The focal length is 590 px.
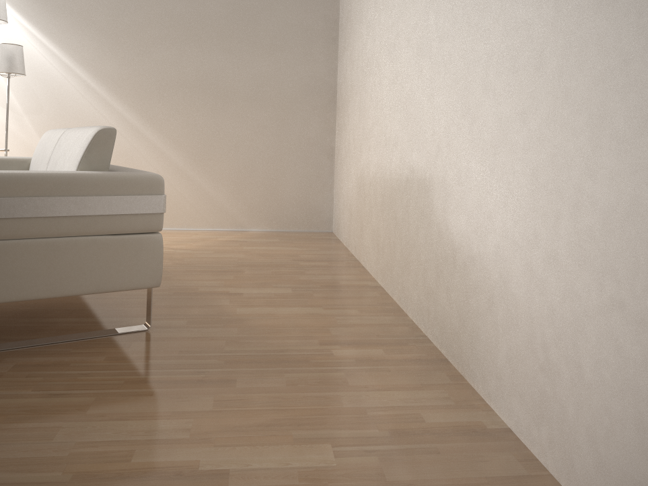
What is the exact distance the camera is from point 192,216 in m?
4.70

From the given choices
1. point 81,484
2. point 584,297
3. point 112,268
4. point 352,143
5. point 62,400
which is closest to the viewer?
point 584,297

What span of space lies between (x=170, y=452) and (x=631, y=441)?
3.06ft

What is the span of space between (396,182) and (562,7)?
1.53 m

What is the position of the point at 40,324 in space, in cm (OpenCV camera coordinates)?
(-105, 29, 226)

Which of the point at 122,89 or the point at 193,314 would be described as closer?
the point at 193,314

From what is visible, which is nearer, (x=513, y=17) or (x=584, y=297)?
(x=584, y=297)

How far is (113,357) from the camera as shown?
1.96 metres

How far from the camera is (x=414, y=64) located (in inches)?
93.3

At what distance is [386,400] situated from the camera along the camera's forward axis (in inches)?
67.0

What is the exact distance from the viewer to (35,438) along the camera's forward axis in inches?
56.8

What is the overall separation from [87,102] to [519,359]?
13.1 feet

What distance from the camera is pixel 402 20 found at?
257cm

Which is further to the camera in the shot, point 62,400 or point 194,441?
point 62,400

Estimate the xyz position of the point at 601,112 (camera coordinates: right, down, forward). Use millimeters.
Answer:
(529, -246, 1091)

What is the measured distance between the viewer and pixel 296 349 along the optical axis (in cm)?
208

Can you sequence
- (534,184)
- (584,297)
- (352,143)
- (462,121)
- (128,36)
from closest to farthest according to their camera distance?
(584,297) < (534,184) < (462,121) < (352,143) < (128,36)

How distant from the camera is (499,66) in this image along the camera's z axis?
1540mm

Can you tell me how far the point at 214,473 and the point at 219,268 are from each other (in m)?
2.07

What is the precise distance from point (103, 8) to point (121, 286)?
10.5ft

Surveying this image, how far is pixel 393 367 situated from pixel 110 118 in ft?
11.3

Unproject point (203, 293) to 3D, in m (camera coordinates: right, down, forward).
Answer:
(-0.55, 0.23, 2.77)

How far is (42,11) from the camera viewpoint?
431 cm
